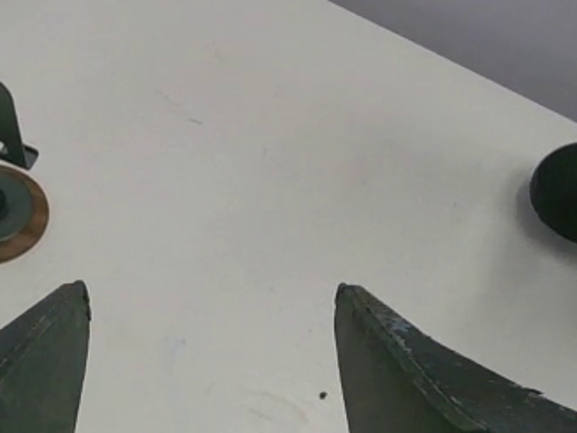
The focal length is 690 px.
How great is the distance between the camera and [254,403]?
445 mm

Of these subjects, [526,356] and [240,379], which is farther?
[526,356]

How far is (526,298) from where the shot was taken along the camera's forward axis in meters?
0.575

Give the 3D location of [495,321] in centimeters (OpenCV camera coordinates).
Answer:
(15.8, 8.1, 54.9)

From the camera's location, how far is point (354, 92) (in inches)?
27.60

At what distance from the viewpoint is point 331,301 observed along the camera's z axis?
0.518 metres

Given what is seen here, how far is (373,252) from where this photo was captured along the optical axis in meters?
0.563

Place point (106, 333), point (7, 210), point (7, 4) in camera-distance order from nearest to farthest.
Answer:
point (106, 333)
point (7, 210)
point (7, 4)

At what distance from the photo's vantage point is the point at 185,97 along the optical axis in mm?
627

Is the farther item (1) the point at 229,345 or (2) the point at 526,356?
(2) the point at 526,356

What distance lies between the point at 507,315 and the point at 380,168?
0.168 meters

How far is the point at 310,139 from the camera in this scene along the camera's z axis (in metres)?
0.635

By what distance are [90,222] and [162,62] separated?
0.214 meters

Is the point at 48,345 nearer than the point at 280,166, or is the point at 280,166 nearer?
the point at 48,345

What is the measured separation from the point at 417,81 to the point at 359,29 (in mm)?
97

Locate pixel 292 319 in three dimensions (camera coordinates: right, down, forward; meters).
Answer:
(0.002, 0.074, 0.497)

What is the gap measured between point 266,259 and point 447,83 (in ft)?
1.115

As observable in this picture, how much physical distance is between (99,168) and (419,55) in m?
0.401

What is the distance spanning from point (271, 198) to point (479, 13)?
15.46 inches

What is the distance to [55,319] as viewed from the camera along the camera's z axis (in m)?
0.118

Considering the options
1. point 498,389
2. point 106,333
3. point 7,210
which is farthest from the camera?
point 7,210

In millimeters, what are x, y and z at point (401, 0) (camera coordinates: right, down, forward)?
(133, -255, 835)

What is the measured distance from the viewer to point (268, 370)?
46.4 cm
